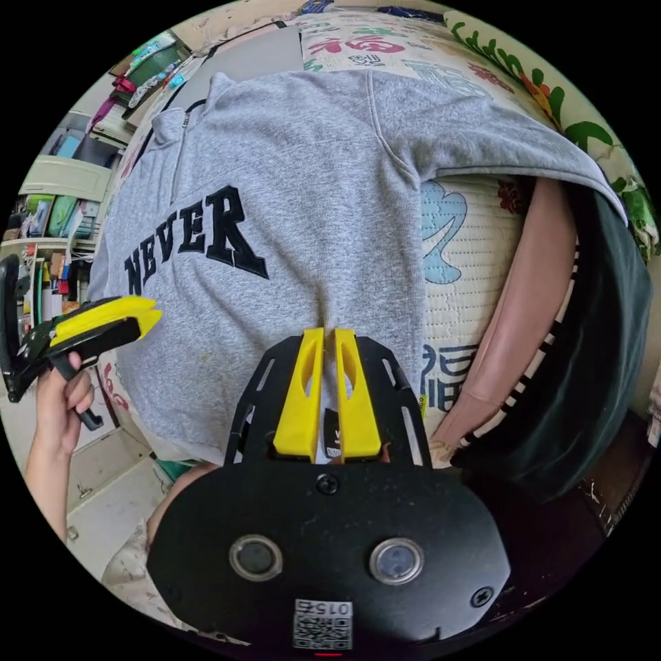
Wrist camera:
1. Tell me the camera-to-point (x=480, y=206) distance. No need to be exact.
15 centimetres
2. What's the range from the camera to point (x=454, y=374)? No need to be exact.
20 centimetres
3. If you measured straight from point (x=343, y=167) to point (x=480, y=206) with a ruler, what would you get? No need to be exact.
16 centimetres
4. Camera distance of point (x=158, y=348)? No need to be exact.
24 centimetres
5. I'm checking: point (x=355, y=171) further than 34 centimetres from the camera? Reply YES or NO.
NO
